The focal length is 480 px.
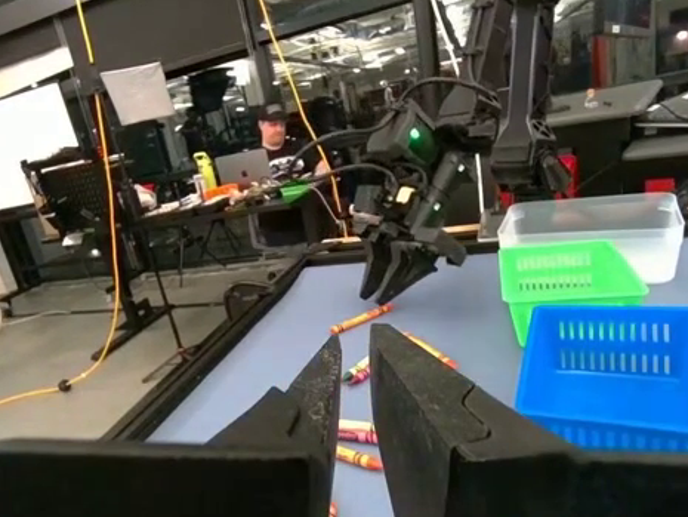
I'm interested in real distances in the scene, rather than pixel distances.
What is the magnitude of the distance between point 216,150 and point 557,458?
3.740 metres

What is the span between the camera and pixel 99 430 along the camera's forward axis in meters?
1.925

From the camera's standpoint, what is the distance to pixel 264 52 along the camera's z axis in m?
3.328

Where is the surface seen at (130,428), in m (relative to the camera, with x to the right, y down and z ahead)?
(-0.195, 0.156, 0.418)

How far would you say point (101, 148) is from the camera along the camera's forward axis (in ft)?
7.023

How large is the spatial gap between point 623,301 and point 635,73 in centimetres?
342.3

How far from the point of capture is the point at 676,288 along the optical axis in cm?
52.8

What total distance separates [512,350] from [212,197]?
6.877ft

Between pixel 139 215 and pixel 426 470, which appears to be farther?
pixel 139 215

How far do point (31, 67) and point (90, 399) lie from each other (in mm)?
2676

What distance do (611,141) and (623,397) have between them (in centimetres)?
74.0

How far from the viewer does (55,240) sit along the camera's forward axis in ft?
7.822

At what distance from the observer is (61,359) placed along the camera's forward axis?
2720 millimetres

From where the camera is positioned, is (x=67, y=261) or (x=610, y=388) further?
(x=67, y=261)

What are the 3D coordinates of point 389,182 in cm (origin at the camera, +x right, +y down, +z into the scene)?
(5.2, -8.9, 57.6)

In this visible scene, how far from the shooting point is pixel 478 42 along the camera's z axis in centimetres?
61.7

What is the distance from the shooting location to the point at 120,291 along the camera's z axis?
9.068 feet

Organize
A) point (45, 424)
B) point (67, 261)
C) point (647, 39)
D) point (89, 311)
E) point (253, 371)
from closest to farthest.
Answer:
point (253, 371) → point (45, 424) → point (647, 39) → point (89, 311) → point (67, 261)

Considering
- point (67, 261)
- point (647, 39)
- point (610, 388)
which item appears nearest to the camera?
point (610, 388)

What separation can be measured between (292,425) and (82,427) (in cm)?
233.5

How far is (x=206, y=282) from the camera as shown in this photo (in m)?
3.675

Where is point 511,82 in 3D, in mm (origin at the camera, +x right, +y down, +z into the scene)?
(207, -221, 621)

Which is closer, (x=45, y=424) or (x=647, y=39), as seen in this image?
(x=45, y=424)
